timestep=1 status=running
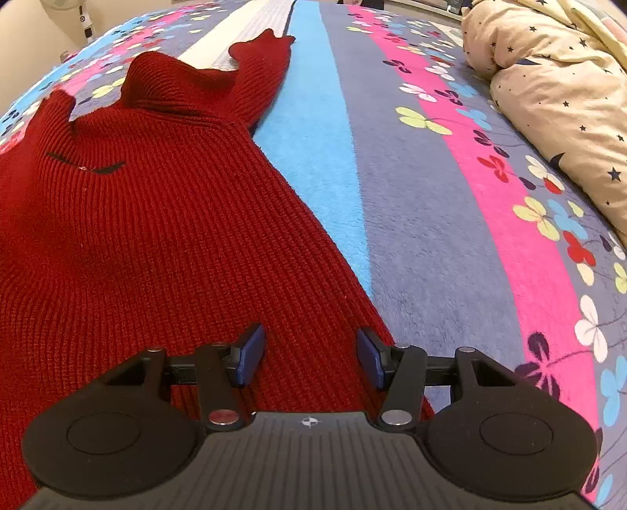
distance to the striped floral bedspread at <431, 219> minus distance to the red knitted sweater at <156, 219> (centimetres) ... 6.3
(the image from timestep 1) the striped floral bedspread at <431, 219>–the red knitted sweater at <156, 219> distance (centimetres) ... 20.8
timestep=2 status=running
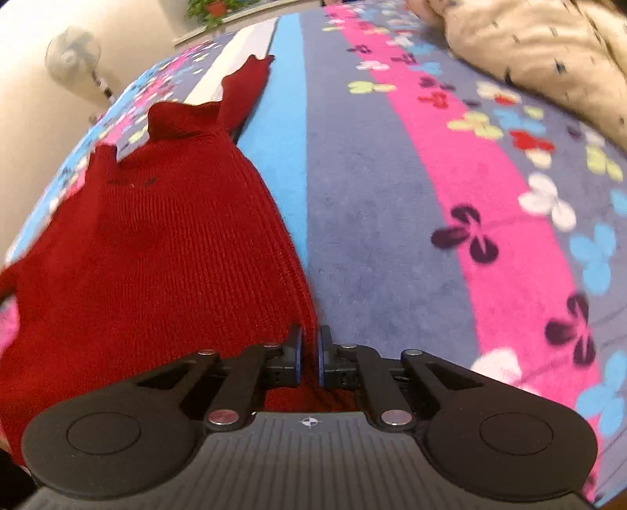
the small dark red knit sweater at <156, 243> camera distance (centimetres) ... 25.1
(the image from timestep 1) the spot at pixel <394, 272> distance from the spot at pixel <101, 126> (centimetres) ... 32.1
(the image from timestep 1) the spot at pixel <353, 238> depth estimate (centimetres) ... 20.8
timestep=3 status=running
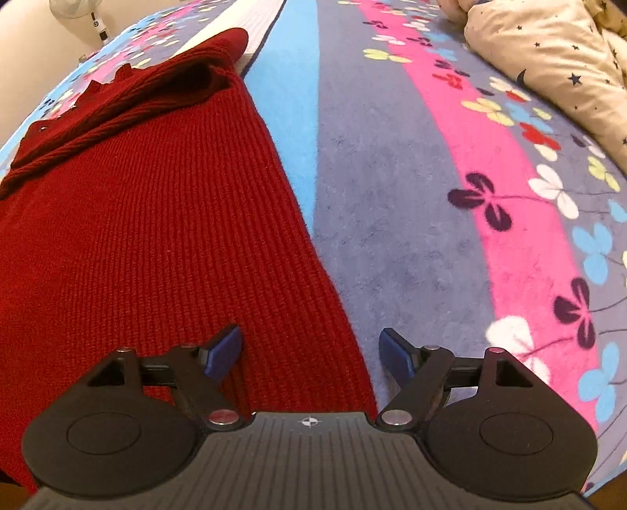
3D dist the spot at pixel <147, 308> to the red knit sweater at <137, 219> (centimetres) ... 8.7
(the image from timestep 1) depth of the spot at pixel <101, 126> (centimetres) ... 22.8
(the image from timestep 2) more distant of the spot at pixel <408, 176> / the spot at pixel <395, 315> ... spot at pixel <408, 176>
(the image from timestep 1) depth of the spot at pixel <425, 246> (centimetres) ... 21.2
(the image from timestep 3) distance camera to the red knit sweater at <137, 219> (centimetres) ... 19.7
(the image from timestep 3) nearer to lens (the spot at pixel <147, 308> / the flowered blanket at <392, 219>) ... spot at pixel <147, 308>
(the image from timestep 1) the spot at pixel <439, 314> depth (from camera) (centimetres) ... 18.2
